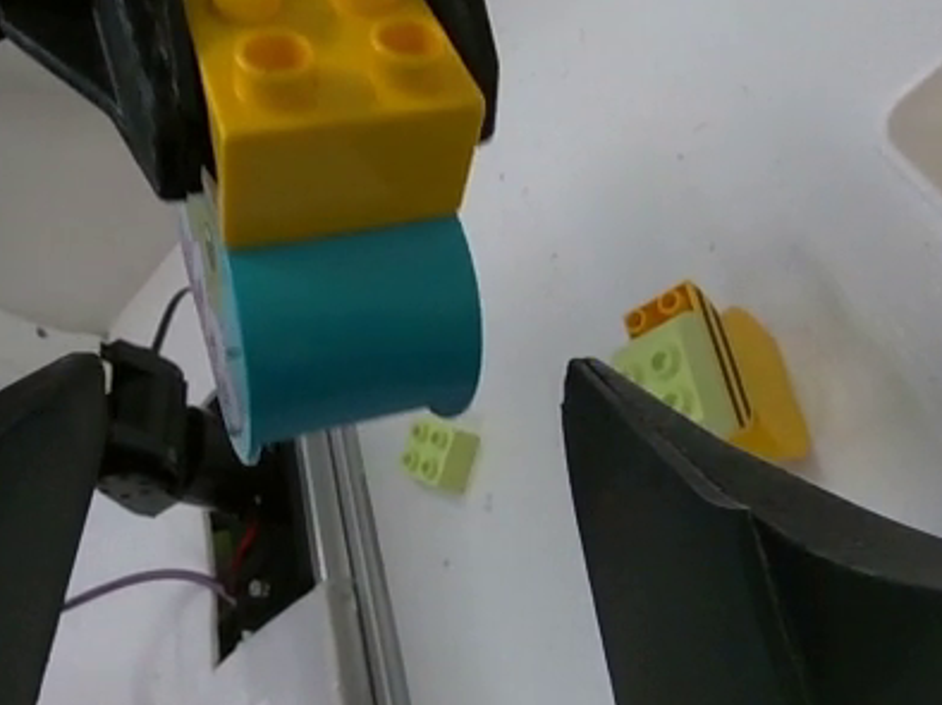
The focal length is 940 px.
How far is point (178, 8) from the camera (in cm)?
11.1
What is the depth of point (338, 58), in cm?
11.0
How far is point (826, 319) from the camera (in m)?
0.366
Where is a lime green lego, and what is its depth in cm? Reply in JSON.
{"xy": [438, 457], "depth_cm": 48.8}
